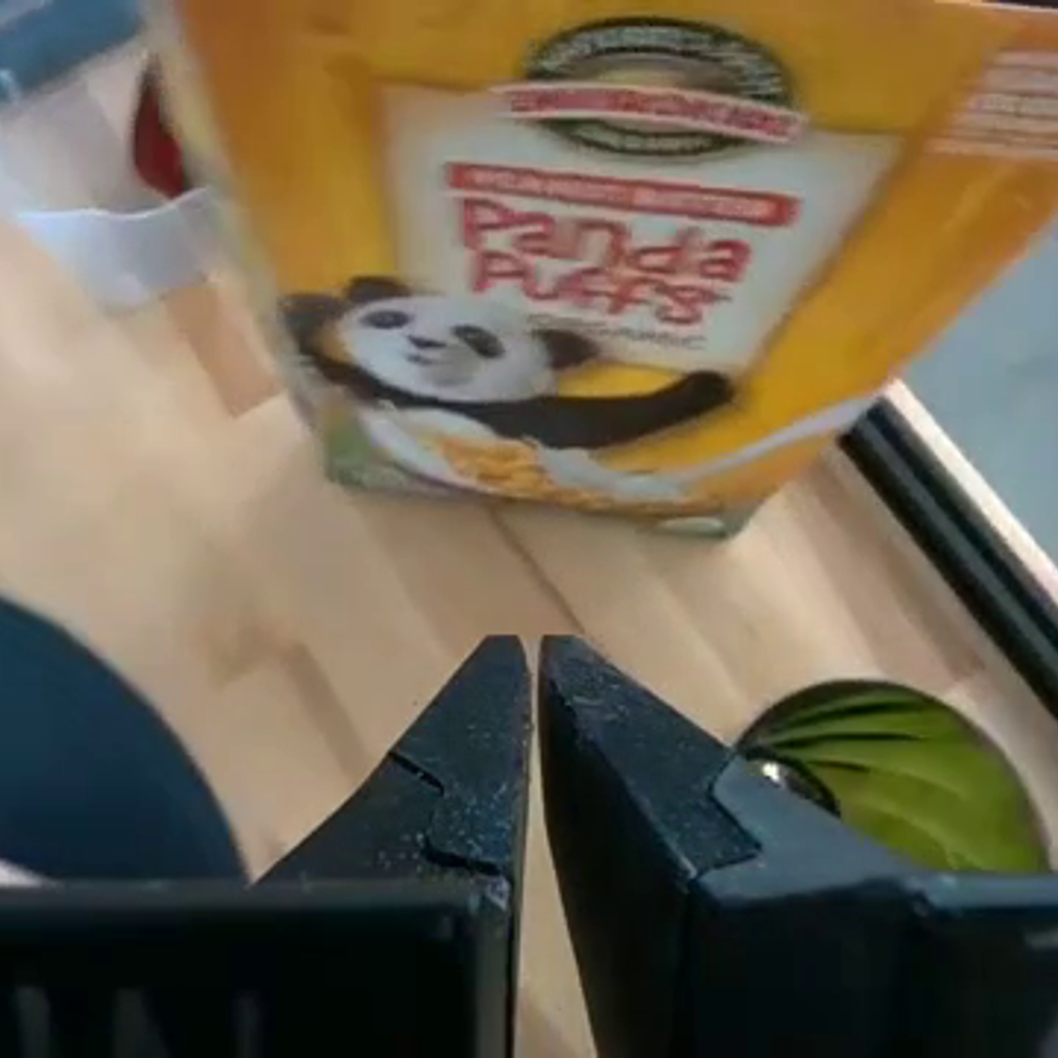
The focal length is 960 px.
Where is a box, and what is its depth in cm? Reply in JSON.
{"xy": [700, 236], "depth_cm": 19.7}
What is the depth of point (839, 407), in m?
0.26
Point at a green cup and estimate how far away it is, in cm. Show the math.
Location: (883, 774)
Endpoints: (784, 696), (1047, 854)
Size in pixels = √((1047 - 784)² + (854 - 696)²) = 307 px
Real size ≈ 7.9 cm
Distance = focal length × real size / size in pixels = 960 × 7.9 / 307 = 24.7 cm
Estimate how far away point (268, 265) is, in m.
0.24
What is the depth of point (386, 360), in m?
0.28
